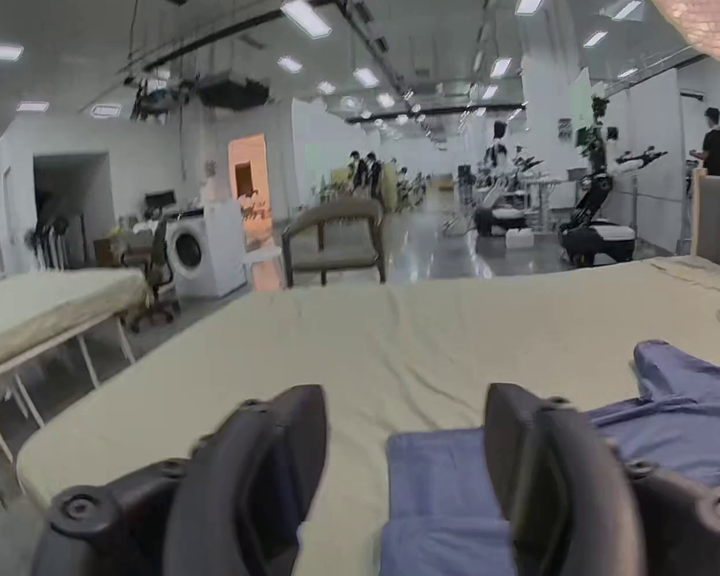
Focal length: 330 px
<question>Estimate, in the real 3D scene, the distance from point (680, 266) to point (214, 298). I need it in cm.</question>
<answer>332</answer>
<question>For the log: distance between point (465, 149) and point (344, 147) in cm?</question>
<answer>305</answer>
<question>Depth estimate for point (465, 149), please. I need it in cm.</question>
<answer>719</answer>
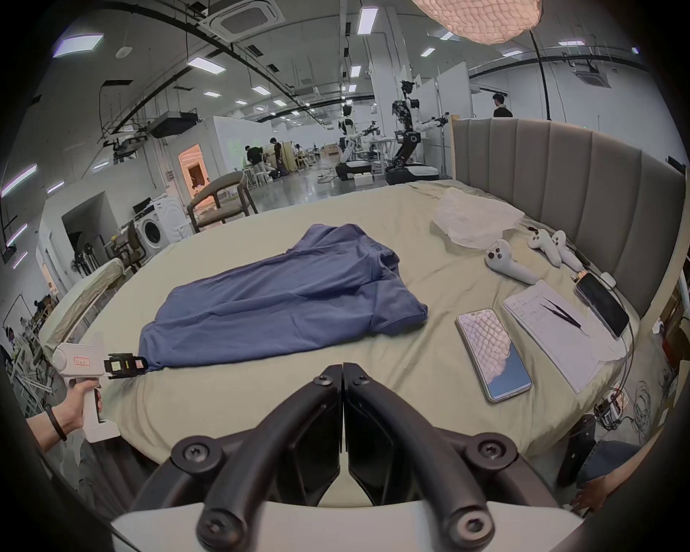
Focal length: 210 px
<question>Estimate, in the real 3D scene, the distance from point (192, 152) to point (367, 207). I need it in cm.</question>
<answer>820</answer>
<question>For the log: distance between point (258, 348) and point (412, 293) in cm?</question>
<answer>29</answer>
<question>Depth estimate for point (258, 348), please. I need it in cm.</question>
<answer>33</answer>
